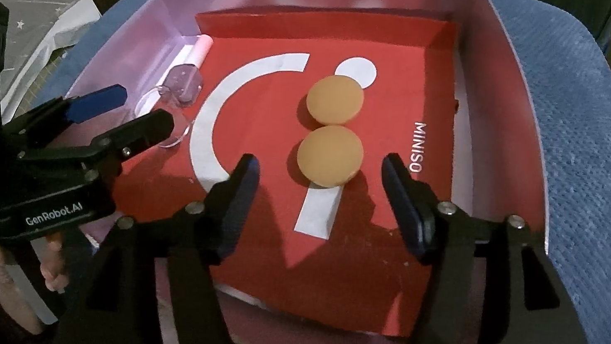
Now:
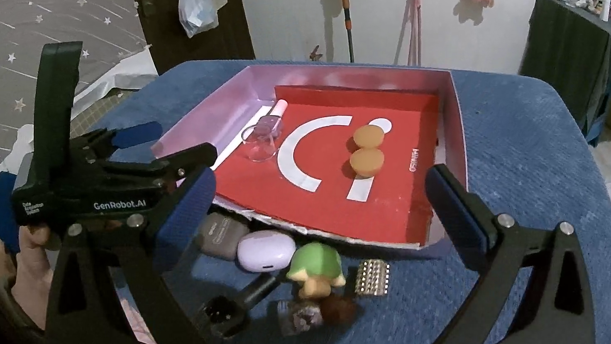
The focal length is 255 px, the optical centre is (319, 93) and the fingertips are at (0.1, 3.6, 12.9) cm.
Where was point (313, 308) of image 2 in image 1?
out of view
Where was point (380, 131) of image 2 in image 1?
[355, 86]
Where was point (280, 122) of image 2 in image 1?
[196, 75]
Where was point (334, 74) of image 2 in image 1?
out of view
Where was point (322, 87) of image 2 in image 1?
[267, 8]
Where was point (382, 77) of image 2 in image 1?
out of view
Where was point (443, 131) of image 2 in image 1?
[465, 85]
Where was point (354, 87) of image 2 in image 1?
[315, 6]
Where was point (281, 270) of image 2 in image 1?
out of view
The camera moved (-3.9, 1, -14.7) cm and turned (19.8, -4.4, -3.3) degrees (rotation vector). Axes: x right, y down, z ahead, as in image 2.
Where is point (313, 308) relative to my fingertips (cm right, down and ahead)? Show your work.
Same point in image 1: out of view, so can't triangulate
Depth by eye ≈ 13.4 cm
Right of the camera ≈ -0.4 cm
Down from the camera ≈ 15.4 cm
From the fingertips = (right, down, depth) - fingertips = (-0.4, 15.4, 13.4) - (0.1, 3.6, 12.9) = (-0.5, 11.8, 0.5) cm
Between the fingers? no
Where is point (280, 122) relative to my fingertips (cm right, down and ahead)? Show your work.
Same point in image 1: (196, 75)
Lens distortion: too large to triangulate
Depth by eye ≈ 35.7 cm
Right of the camera = (x - centre x) * depth / focal length = (280 - 319) * 35.7 / 255 = -5.5 cm
Down from the camera = (y - centre y) * depth / focal length = (122 - 93) * 35.7 / 255 = 4.1 cm
From the fingertips = (right, down, depth) - fingertips = (-5.5, 4.1, 35.7) - (0.1, 3.6, 12.9) = (-5.6, 0.5, 22.8) cm
Between the fingers? no
